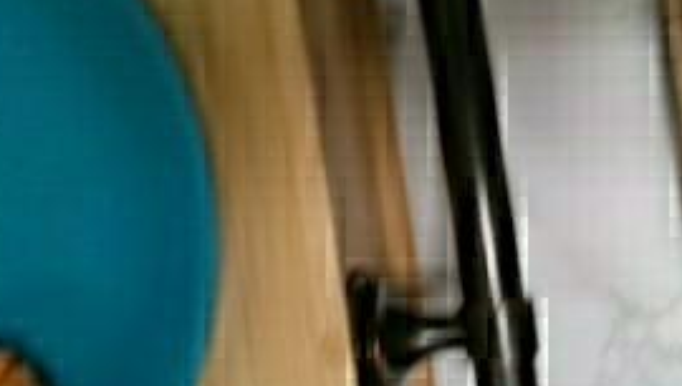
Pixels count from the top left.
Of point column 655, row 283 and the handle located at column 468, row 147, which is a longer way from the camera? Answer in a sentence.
Checking point column 655, row 283 against the handle located at column 468, row 147, the farther from the camera turns out to be point column 655, row 283.
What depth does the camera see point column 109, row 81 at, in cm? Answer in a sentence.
Seen from the camera, point column 109, row 81 lies at a depth of 23.4 cm.
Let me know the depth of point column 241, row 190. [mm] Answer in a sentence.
The distance between the lens and point column 241, row 190 is 231 mm.
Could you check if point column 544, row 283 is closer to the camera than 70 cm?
Yes.
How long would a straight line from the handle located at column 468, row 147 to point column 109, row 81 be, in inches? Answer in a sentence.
Measured in 3D, the distance from the handle located at column 468, row 147 to point column 109, row 81 is 4.4 in.
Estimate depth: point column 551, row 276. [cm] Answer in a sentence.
From the lens, point column 551, row 276 is about 33.5 cm away.
